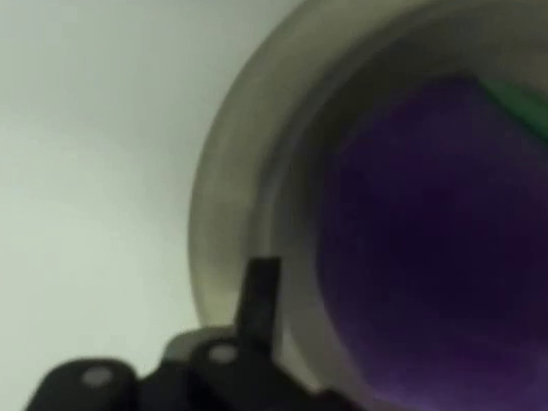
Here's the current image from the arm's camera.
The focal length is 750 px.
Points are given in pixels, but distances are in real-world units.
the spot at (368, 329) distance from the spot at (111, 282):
0.097 metres.
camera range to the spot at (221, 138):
0.168 metres.
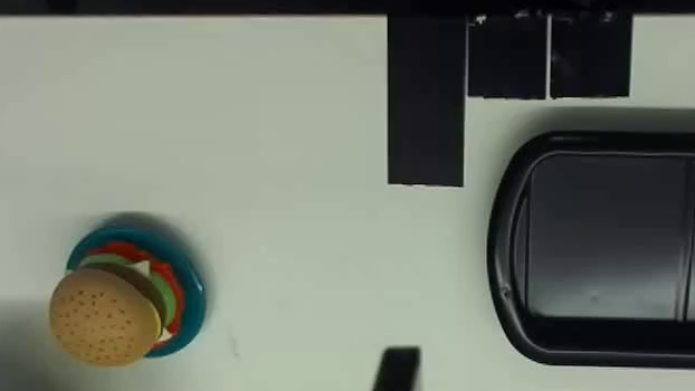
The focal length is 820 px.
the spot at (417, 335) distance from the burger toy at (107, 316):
0.200 metres.
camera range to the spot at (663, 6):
0.491 metres.
